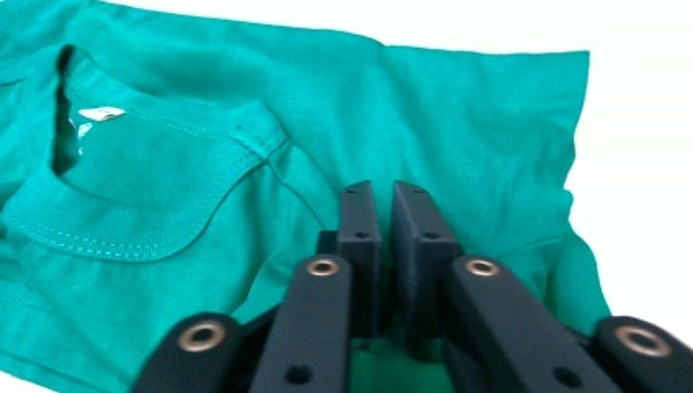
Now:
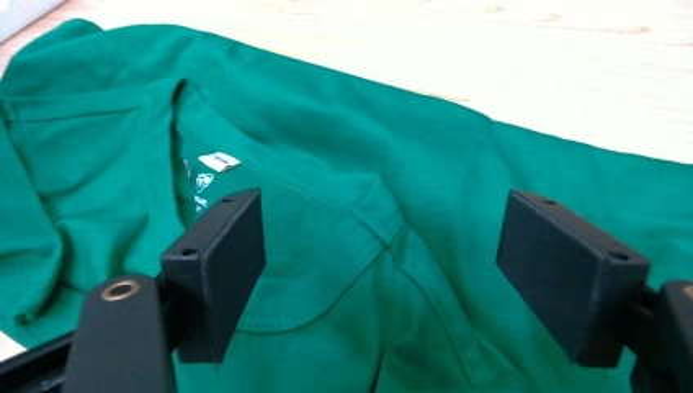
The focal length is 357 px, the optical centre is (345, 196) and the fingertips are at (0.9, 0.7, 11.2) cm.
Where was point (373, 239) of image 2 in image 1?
[249, 155]
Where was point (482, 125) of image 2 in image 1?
[371, 46]
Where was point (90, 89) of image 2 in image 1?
out of view
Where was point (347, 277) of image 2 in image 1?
[221, 193]
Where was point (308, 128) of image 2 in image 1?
[193, 71]
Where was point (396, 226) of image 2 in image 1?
[275, 142]
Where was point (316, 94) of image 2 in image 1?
[200, 37]
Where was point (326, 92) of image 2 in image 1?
[211, 35]
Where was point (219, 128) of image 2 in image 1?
[110, 88]
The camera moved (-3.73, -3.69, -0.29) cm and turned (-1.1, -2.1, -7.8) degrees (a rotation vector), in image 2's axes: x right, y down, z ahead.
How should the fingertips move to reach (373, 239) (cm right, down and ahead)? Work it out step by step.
Same point in image 1: (249, 155)
Lens distortion: small
With the camera's turn undone = (249, 155) rotated by (1.1, 2.1, 7.8) degrees = (269, 137)
Disparity in x = 269 - 373 = -104 px
Pixels from centre = 269 - 345 = -76 px
Depth = (focal length * move right - pixels from centre * move ahead) / disparity = (357 * (-3.73) - (-76) * (-0.29)) / (-104) = (-1331.61 - 22.04) / (-104) = -1353.65 / (-104) = 13.0 cm
Right of the camera = (x - centre x) * depth / focal length = (373 - 345) * 13.0 / 357 = 1.0 cm
Down from the camera = (y - centre y) * depth / focal length = (239 - 196) * 13.0 / 357 = 1.6 cm
From the fingertips = (right, down, depth) - fingertips = (1.0, 1.6, 13.0) - (0.9, 0.7, 11.2) = (0.1, 0.9, 1.8) cm
Between the fingers? maybe
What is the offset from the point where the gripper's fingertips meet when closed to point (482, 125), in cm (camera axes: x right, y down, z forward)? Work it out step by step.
Same point in image 1: (371, 46)
Lens distortion: small
With the camera's turn undone = (371, 46) rotated by (1.1, 2.1, 7.8) degrees = (405, 43)
Disparity in y = 43 - 125 = -82 px
Pixels from centre = 43 - 196 = -153 px
Depth = (focal length * move down - pixels from centre * move ahead) / disparity = (357 * (-3.69) - (-153) * (-0.29)) / (-82) = (-1317.33 - 44.37) / (-82) = -1361.7 / (-82) = 16.6 cm
Right of the camera = (x - centre x) * depth / focal length = (482 - 345) * 16.6 / 357 = 6.4 cm
Down from the camera = (y - centre y) * depth / focal length = (125 - 196) * 16.6 / 357 = -3.3 cm
From the fingertips = (right, down, depth) - fingertips = (6.4, -3.3, 16.6) - (0.9, 0.7, 11.2) = (5.5, -4.0, 5.4) cm
Between the fingers? no
